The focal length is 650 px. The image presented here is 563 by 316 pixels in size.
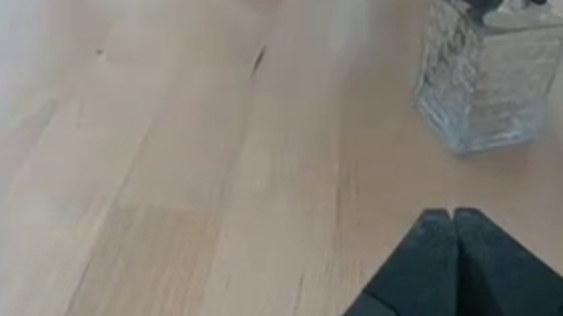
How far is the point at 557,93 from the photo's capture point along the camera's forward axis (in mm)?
355

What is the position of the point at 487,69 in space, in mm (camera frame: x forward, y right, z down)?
(288, 96, -42)

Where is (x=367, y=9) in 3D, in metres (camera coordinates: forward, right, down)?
(0.422, 0.058, -0.099)

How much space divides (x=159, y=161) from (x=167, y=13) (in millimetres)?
137

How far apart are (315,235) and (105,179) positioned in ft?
0.32

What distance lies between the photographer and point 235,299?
0.25 m

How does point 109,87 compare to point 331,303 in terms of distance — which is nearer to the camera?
point 331,303

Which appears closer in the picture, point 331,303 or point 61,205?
point 331,303

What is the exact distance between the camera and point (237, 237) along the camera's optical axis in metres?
0.28

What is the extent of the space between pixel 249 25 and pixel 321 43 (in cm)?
4.7

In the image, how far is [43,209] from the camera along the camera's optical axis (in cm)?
28.7

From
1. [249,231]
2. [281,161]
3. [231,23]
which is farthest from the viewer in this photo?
[231,23]

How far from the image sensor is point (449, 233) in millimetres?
91

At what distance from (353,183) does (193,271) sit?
0.08m

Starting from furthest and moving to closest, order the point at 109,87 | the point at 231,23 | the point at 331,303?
the point at 231,23 → the point at 109,87 → the point at 331,303

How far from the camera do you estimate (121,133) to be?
0.33 metres

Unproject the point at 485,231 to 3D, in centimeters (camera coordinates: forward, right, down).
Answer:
(9.1, 3.0, 1.1)

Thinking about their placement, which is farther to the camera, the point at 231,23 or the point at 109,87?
the point at 231,23

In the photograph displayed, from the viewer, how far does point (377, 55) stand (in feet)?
1.25

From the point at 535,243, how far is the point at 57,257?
0.644ft

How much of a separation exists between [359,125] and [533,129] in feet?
0.30

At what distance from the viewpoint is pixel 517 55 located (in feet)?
0.95

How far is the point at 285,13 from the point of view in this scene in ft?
1.36
